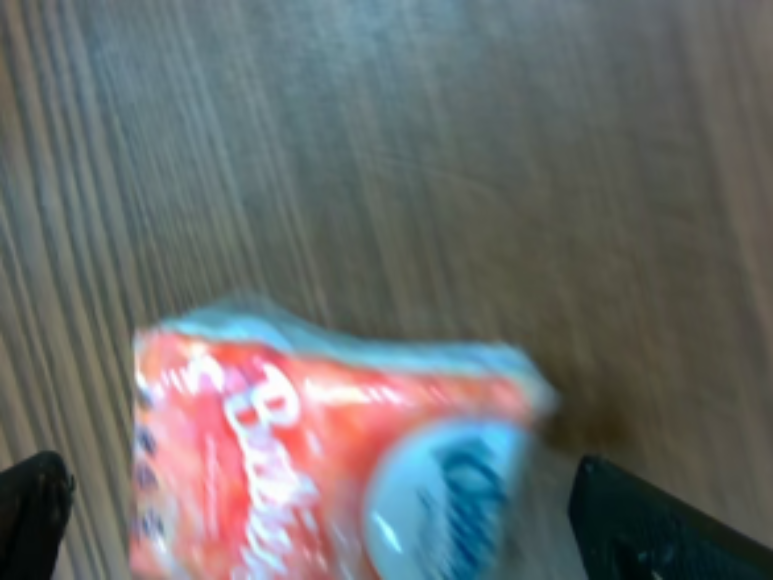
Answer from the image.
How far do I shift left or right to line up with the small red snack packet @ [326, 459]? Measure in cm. Right 0.1 cm
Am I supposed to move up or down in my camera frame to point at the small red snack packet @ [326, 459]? Up
